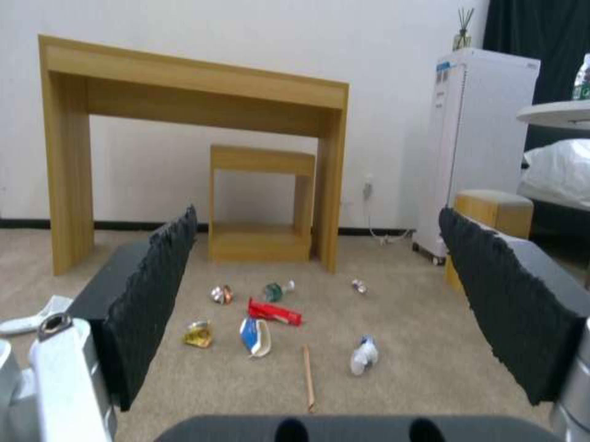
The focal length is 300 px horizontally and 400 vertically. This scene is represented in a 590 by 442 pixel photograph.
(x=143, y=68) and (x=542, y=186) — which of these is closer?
(x=143, y=68)

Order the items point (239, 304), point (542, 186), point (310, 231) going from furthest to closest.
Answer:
point (542, 186)
point (310, 231)
point (239, 304)

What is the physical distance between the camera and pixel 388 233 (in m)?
2.366

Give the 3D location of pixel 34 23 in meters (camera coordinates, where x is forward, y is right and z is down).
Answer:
(1.644, -1.474, -0.844)

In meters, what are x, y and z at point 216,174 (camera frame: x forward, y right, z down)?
(1.981, -0.538, -0.239)

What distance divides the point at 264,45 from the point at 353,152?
2.779ft

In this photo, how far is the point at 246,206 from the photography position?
2.054m

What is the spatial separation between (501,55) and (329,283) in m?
1.444

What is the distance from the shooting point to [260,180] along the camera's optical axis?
2.054 m

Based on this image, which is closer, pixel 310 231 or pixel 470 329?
pixel 470 329

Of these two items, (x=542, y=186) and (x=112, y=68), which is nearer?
(x=112, y=68)

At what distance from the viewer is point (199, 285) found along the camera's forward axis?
4.406 ft

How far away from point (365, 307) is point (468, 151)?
1058 millimetres

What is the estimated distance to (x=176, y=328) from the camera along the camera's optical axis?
104.5 cm

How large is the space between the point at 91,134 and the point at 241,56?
3.268 ft

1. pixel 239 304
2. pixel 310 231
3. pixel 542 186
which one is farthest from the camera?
pixel 542 186

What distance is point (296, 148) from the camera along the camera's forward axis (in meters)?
2.114

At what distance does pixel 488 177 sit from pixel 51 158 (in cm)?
230.8

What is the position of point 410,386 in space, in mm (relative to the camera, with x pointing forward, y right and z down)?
(906, 357, 384)

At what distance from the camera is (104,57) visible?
1224mm

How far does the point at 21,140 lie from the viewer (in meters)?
1.696

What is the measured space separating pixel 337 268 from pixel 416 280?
44.3 cm

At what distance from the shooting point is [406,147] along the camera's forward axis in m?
2.299
